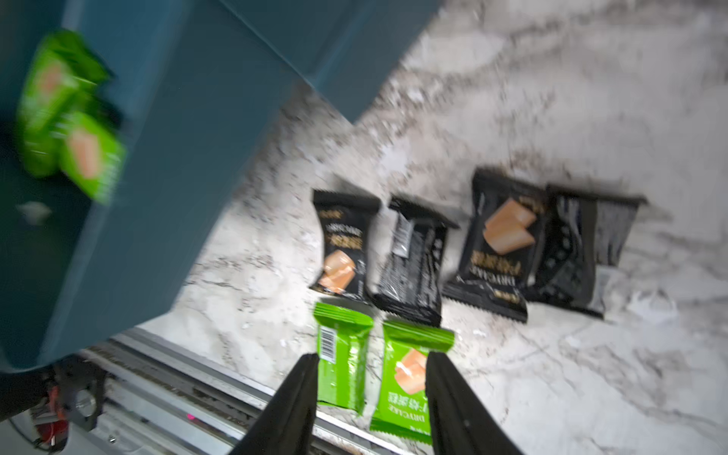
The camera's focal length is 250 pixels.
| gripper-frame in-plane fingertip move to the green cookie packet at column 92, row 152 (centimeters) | left by 17, up by 6 |
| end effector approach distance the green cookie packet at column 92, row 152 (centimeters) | 10 |
